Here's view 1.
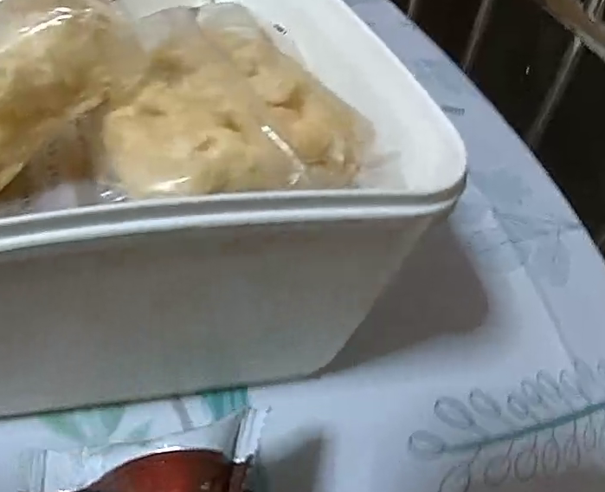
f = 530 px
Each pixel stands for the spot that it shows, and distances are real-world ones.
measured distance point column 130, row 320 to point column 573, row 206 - 438 mm.
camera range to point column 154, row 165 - 116 mm.
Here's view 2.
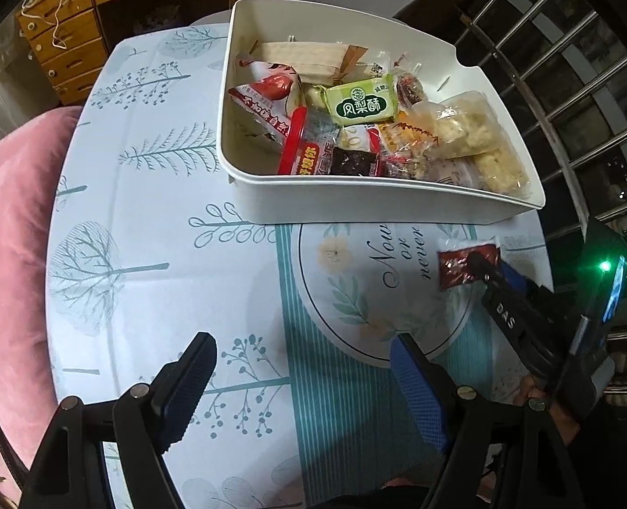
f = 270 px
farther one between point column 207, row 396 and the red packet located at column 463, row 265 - The red packet located at column 463, row 265.
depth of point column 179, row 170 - 212 mm.
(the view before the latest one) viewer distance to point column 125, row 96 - 130 mm.
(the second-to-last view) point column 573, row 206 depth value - 435 mm.
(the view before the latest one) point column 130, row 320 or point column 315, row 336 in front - Point column 130, row 320.
